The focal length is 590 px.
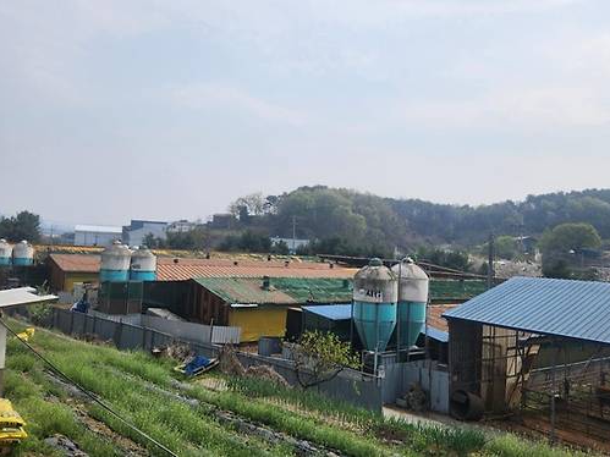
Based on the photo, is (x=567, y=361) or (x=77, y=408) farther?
(x=567, y=361)

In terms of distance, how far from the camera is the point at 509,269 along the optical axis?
67206 millimetres

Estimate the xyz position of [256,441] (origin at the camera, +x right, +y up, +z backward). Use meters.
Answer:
(-0.95, -4.17, -11.56)

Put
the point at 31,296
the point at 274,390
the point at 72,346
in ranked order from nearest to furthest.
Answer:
the point at 31,296
the point at 274,390
the point at 72,346

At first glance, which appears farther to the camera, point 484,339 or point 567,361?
point 567,361

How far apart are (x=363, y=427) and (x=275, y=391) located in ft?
10.2

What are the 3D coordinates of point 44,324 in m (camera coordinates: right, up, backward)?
(-12.18, -4.50, -27.97)

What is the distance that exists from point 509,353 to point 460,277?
3566cm

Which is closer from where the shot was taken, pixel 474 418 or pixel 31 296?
pixel 31 296

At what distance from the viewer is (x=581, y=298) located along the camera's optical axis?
1816cm

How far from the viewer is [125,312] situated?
30.6 meters

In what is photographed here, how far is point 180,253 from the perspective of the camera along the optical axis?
54163mm

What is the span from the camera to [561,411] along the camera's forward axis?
61.5 feet

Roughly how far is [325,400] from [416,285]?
8004 mm

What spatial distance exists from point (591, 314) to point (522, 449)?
6466mm

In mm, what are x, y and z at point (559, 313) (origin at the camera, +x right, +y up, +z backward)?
(7596, -2541, -17478)

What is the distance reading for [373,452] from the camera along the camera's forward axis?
1114 cm

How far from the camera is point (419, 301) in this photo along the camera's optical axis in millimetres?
22245

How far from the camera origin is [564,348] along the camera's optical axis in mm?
22485

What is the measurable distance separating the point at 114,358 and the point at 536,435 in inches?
490

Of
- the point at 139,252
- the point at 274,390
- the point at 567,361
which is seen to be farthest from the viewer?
the point at 139,252

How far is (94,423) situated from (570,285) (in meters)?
15.1

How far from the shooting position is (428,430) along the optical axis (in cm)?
1284
